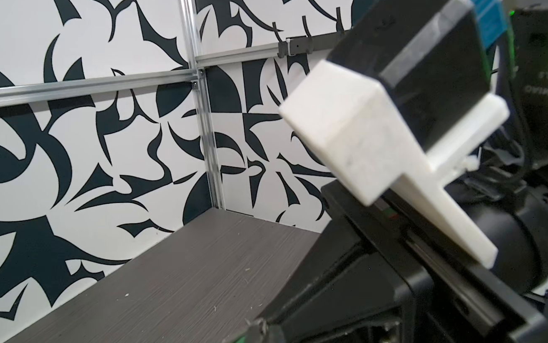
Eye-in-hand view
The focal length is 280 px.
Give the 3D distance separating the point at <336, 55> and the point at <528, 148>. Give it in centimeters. 10.5 centimeters.
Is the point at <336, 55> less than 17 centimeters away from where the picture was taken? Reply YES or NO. YES.
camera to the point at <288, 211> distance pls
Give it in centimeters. 87.2 centimeters.
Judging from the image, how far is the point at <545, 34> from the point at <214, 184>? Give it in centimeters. 93.3 centimeters.
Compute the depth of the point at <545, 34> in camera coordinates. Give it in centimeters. 11.3 centimeters.
